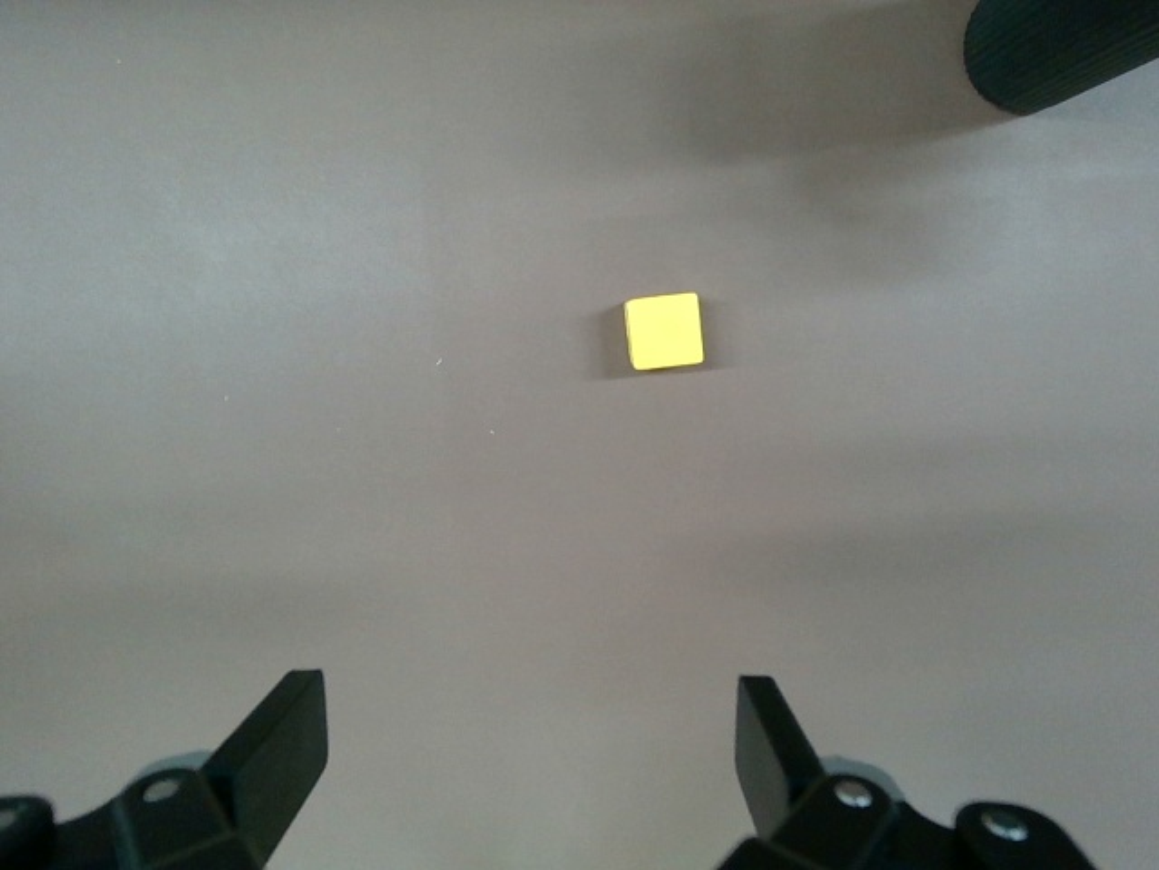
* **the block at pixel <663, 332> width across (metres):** 0.054
